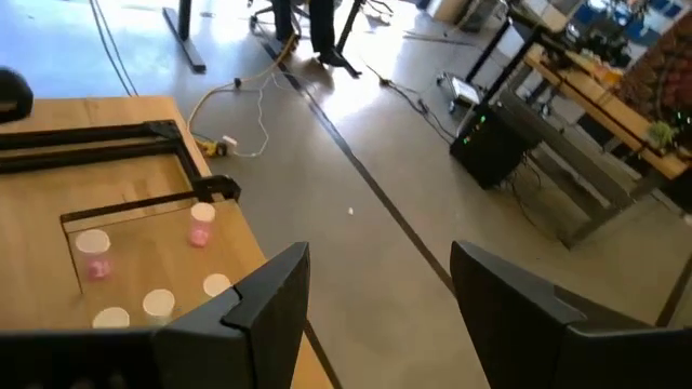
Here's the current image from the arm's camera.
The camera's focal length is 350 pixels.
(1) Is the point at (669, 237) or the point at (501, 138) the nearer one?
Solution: the point at (501, 138)
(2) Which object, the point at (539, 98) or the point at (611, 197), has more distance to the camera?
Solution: the point at (539, 98)
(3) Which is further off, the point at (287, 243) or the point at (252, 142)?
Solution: the point at (252, 142)
